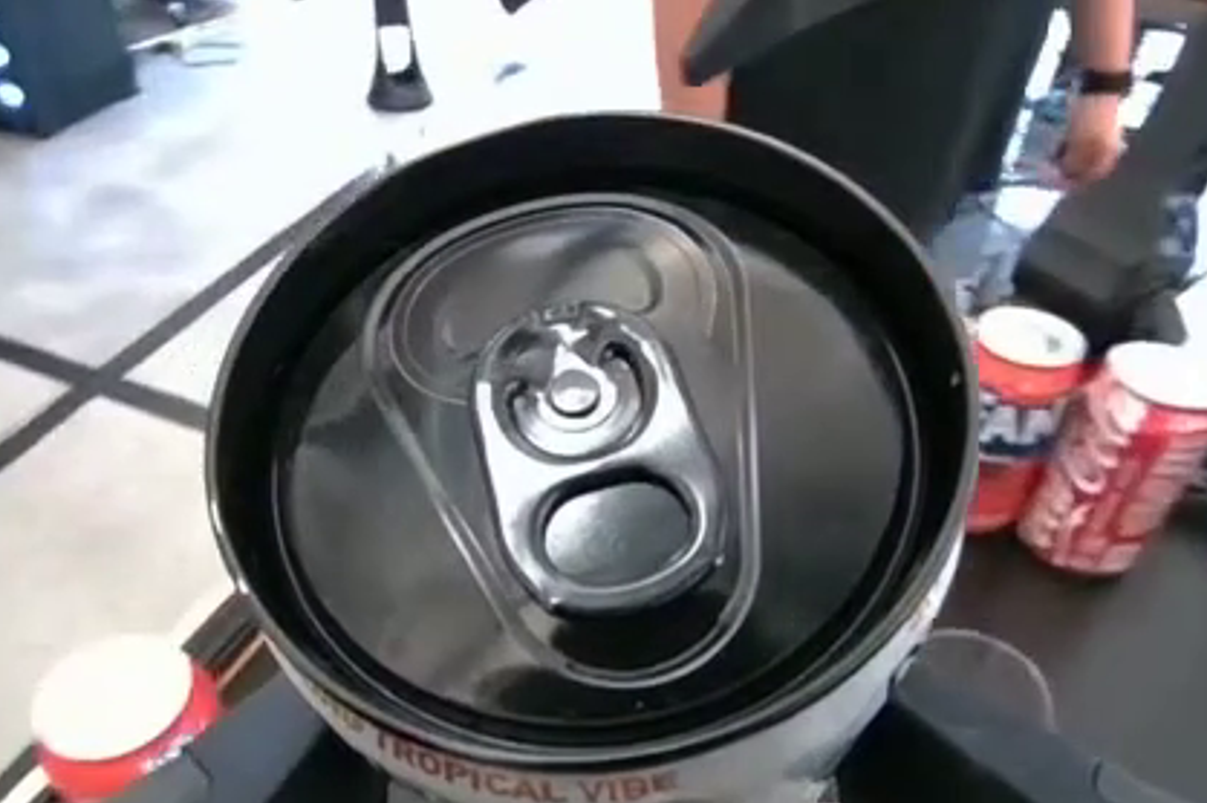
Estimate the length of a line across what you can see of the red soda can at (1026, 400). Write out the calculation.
Real span ≈ 10.7 cm
Edges: (1025, 502), (1028, 311)
Apparent span = sqrt((1028 - 1025)^2 + (502 - 311)^2) = 191 px
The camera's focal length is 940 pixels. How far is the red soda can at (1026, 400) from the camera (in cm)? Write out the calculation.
Distance = focal length * real span / apparent span = 940 * 10.7 / 191 = 52.7 cm
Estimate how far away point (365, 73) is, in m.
3.746
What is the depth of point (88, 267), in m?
2.677
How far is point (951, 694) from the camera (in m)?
0.088
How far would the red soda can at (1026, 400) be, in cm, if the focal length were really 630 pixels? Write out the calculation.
Distance = focal length * real span / apparent span = 630 * 10.7 / 191 = 35.3 cm
